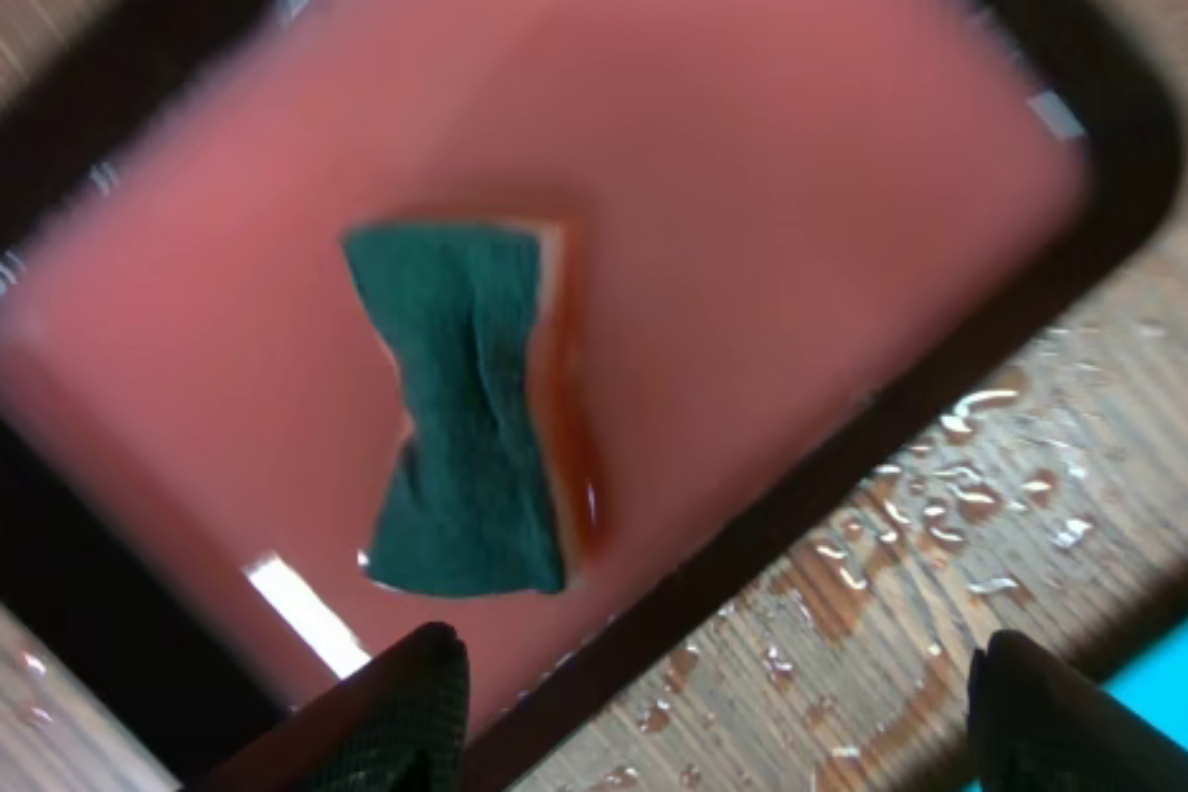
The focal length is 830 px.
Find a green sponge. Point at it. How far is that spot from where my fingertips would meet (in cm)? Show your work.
Where the fingertips would meet: pixel (711, 669), depth ~ 9.5 cm
Green sponge: pixel (445, 272), depth ~ 18.4 cm
Ahead = object depth - fingertip depth = 18.4 - 9.5 = 8.9 cm
Right of the fingertips ~ -6.0 cm
Down from the fingertips ~ -5.7 cm
Straight-line distance = sqrt(ahead**2 + right**2 + down**2) = sqrt(8.9**2 + (-6.0)**2 + (-5.7)**2) = 12.2 cm
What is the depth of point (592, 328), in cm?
21.3
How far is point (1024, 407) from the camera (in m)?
0.219
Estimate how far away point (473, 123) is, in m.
0.208
